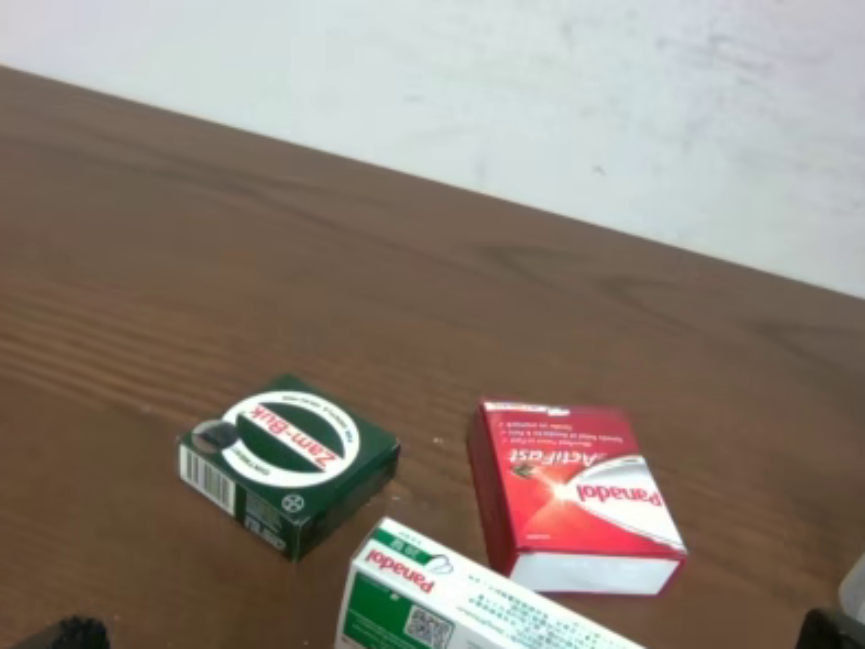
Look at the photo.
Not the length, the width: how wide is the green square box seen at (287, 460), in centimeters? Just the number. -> 6.5
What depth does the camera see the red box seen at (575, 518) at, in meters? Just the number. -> 0.281
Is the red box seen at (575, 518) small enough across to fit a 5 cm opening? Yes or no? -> no
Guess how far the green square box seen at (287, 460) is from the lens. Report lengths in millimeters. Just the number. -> 279
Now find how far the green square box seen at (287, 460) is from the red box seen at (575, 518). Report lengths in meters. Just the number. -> 0.115
